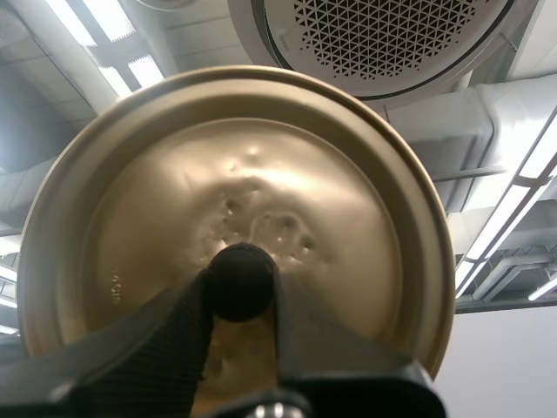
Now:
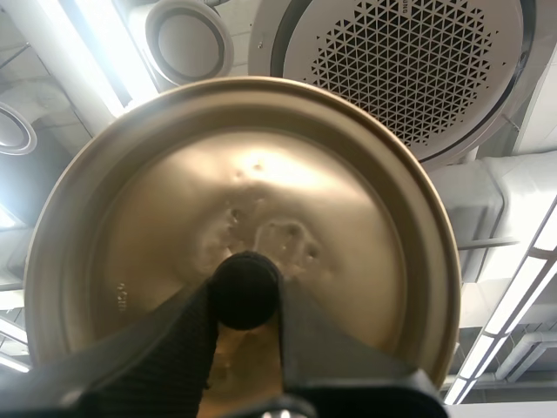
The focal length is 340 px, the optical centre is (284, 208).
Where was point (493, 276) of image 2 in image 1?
[477, 205]
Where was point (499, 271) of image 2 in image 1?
[484, 200]
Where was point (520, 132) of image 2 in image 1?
[517, 53]
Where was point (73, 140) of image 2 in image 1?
[40, 76]
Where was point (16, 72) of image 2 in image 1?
out of view
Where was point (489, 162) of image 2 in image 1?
[481, 89]
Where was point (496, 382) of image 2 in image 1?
[473, 302]
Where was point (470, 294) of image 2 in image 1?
[454, 224]
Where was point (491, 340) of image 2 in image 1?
[471, 265]
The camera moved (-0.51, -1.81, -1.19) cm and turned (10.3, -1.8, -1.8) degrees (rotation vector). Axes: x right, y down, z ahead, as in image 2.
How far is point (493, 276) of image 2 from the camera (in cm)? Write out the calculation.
In image 1: (477, 205)
Lens distortion: small
Without the rotation = (477, 205) rotated by (-10.3, 1.8, 1.8) degrees = (494, 274)
Shift in y = 274 - 276 = -2 px, too small to triangulate
Depth by eye ≈ 210.6 cm
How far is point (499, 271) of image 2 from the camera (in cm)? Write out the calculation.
In image 1: (484, 200)
Lens distortion: small
Without the rotation = (484, 200) rotated by (-10.3, 1.8, 1.8) degrees = (501, 269)
Shift in x = 501 - 499 = 2 px, too small to triangulate
Depth by eye ≈ 205.7 cm
